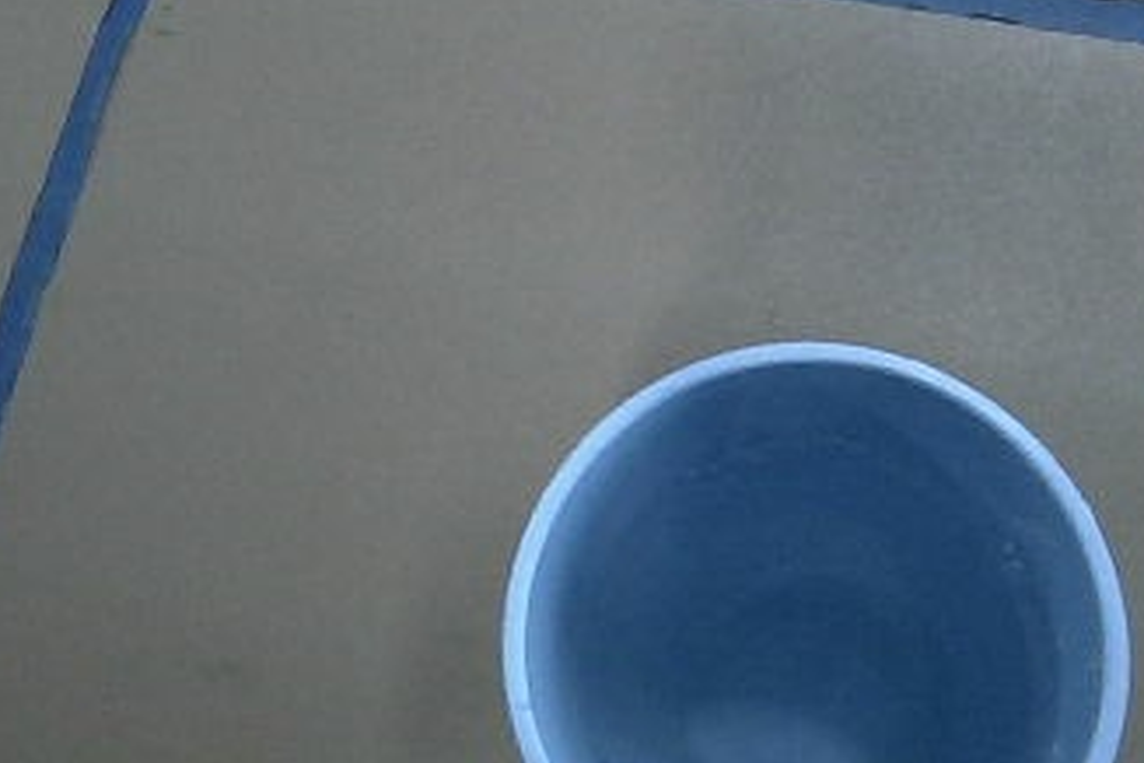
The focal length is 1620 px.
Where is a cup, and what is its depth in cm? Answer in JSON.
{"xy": [816, 631], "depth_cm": 29.3}
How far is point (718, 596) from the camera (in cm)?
29.0
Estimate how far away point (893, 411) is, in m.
0.22
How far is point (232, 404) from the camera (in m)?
0.33
